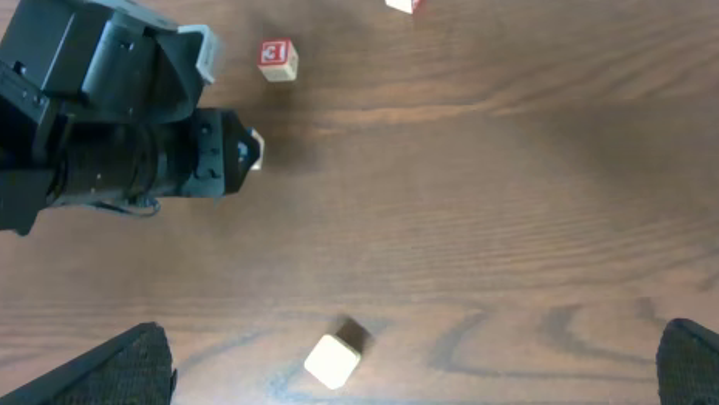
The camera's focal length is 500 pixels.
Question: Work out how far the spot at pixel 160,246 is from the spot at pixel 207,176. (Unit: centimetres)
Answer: 14

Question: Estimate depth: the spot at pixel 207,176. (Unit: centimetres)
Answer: 38

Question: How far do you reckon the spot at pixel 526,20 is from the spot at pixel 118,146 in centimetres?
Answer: 39

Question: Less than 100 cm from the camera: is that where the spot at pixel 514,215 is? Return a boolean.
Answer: true

